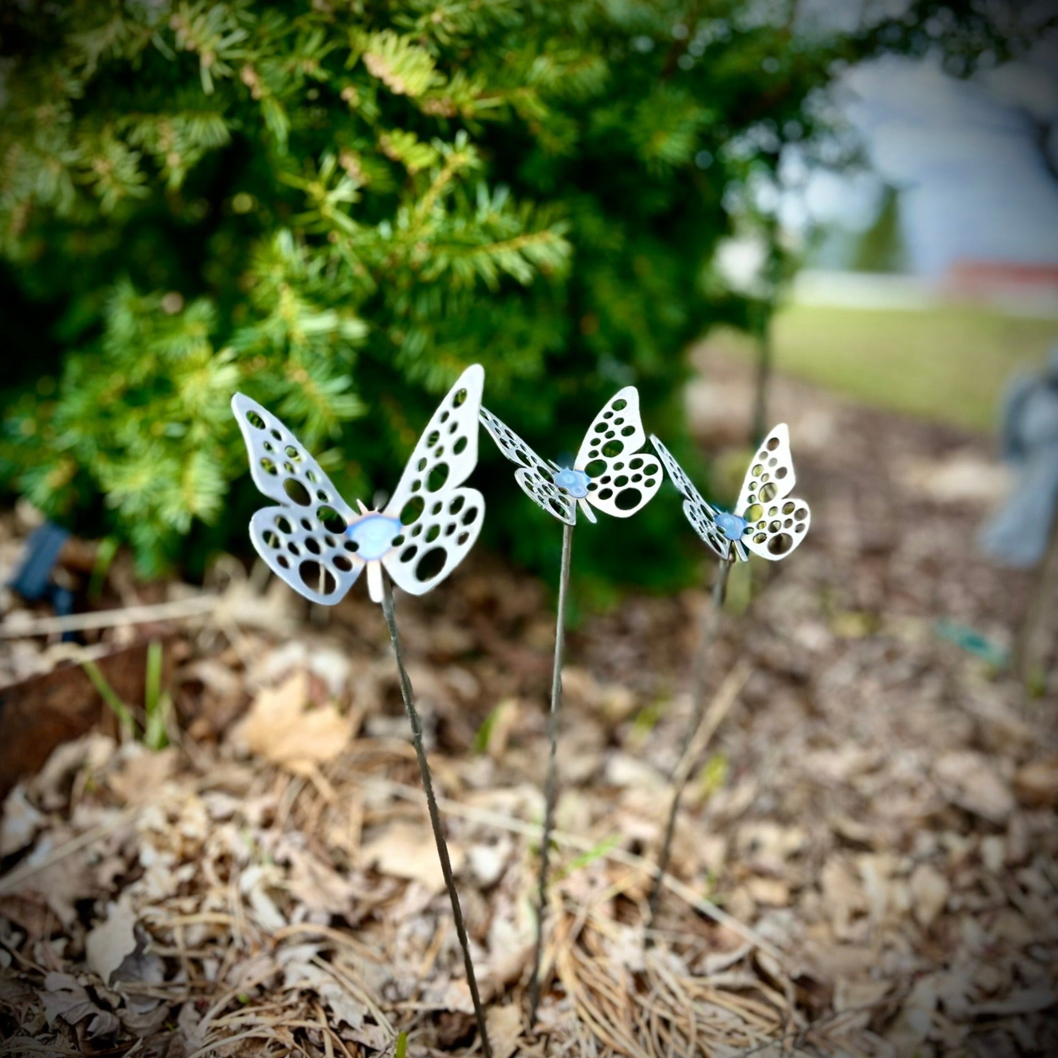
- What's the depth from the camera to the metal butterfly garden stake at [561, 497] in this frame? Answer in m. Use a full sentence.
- Along the camera's viewing axis, the metal butterfly garden stake at [561, 497] is 0.488 m out.
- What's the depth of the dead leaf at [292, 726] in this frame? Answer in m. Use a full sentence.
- Along the camera's viewing axis, the dead leaf at [292, 726] is 0.702 m out.
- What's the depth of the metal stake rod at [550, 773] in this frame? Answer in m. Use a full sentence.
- Along the camera's viewing axis, the metal stake rod at [550, 773] is 0.544 m out.
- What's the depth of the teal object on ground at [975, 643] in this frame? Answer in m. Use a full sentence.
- Along the camera's viewing axis, the teal object on ground at [975, 643] is 1.008 m out.
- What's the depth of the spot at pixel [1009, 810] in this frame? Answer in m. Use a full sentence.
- Along the camera's viewing axis, the spot at pixel [1009, 810] is 0.790 m out.
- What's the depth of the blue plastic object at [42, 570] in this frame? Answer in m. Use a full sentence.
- Along the camera's viewing axis, the blue plastic object at [42, 570] is 0.748 m out.
